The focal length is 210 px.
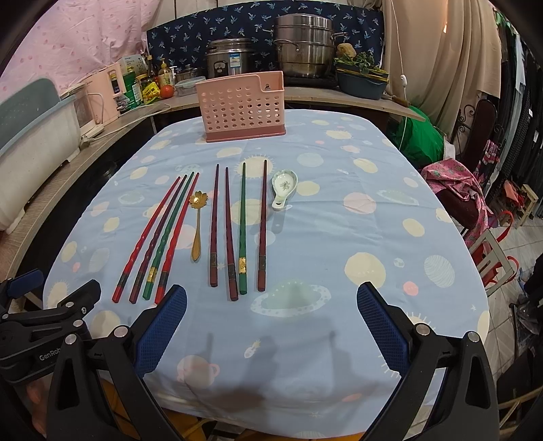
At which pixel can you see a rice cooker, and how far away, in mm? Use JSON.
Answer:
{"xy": [230, 57], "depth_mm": 725}

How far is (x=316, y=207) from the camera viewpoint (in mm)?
276

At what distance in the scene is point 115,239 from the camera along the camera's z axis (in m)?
0.252

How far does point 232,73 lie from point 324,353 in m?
1.081

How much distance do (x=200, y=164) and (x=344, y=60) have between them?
744 millimetres

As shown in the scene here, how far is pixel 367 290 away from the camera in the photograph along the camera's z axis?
0.101 m

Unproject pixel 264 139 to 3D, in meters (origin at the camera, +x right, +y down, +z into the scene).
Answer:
(-0.019, -0.191, 0.428)

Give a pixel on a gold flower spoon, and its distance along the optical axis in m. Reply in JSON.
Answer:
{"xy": [198, 225], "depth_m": 0.264}

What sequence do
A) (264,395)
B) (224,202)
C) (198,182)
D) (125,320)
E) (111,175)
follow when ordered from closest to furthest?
(264,395) < (125,320) < (224,202) < (198,182) < (111,175)

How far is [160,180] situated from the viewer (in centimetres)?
34.7

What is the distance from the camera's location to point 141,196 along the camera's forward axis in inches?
12.47

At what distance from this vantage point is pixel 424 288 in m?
0.185

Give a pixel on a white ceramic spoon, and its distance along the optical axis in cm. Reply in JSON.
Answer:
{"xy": [283, 187], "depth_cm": 30.6}

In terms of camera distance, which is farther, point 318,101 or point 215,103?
point 318,101

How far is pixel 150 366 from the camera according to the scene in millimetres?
62

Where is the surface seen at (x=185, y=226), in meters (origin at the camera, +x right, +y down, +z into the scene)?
(-0.116, -0.002, 0.263)

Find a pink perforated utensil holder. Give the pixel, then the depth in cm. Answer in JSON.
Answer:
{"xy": [243, 107], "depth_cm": 38.8}

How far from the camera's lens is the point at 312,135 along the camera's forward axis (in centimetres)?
44.0

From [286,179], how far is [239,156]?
121 mm

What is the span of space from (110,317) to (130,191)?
0.828 ft

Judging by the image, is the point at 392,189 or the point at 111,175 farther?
the point at 111,175
